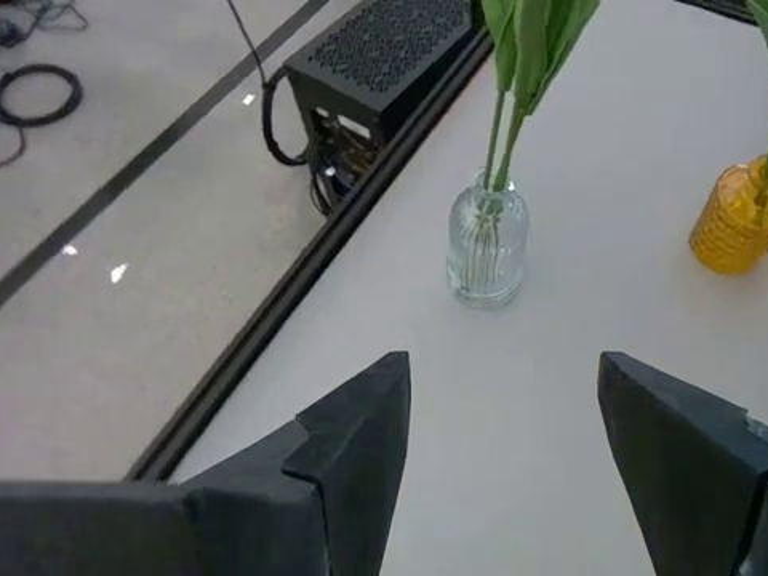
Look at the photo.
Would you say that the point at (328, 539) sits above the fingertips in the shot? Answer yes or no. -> No
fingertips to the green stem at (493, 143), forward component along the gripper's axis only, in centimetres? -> 25.2 cm
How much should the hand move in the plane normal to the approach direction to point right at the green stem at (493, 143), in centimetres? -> 0.8 cm to the right; 3.2 cm up
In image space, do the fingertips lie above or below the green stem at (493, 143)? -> Below
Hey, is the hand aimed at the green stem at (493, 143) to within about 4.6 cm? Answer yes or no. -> Yes
